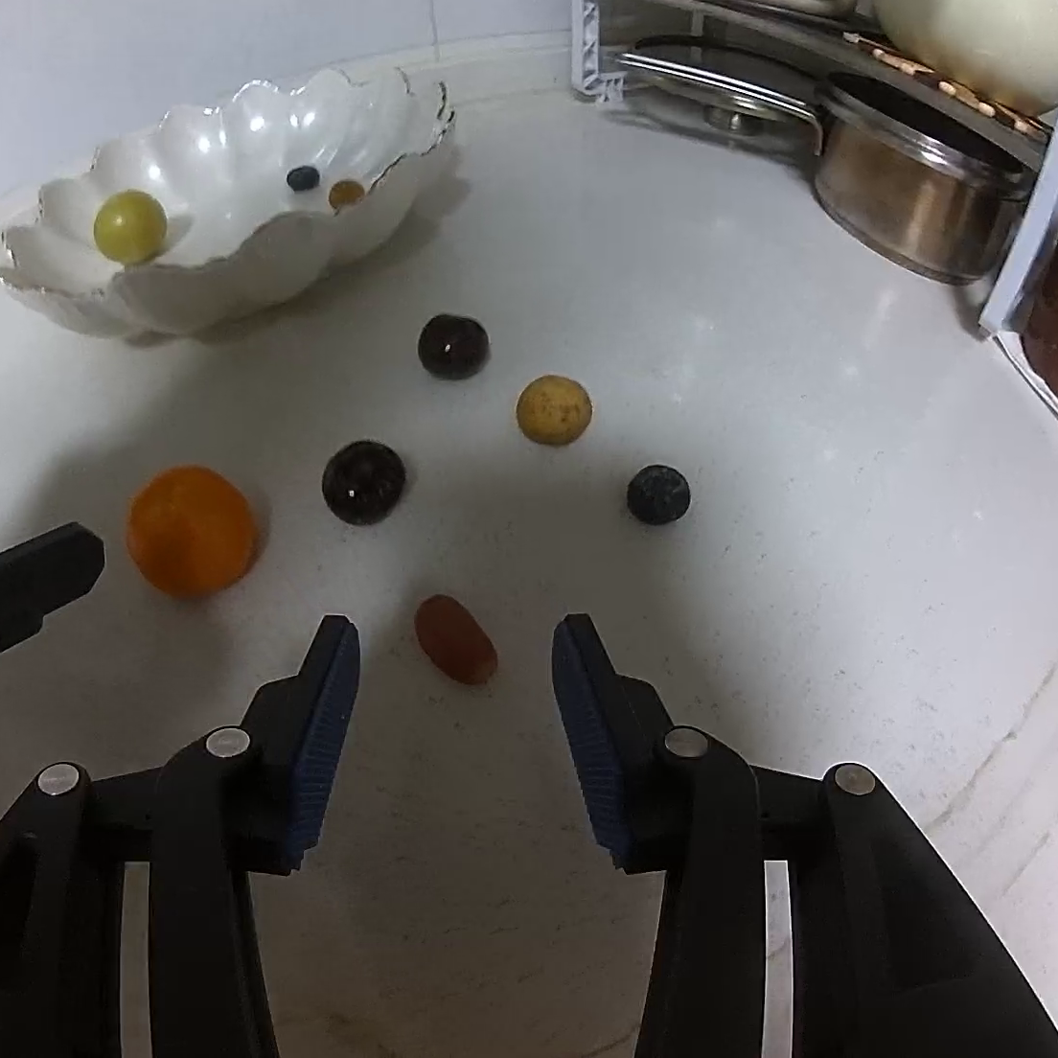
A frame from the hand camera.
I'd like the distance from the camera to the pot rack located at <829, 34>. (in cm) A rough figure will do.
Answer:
24 centimetres
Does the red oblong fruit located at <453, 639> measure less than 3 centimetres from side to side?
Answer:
Yes
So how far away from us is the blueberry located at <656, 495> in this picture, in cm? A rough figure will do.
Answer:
19 centimetres
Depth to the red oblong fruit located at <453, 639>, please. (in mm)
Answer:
165 millimetres
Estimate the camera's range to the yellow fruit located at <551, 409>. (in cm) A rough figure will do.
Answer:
21 centimetres
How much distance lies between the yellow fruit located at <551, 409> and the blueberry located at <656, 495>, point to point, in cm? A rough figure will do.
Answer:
5 centimetres
